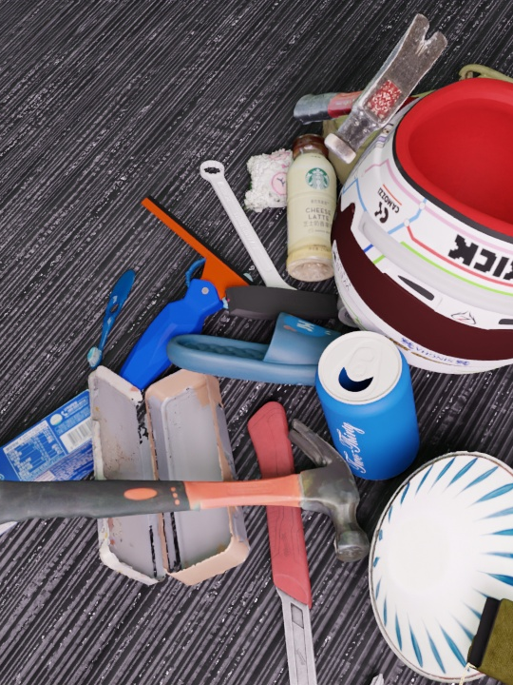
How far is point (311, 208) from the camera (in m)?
0.925
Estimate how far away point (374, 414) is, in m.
0.728
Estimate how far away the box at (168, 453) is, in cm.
80.0
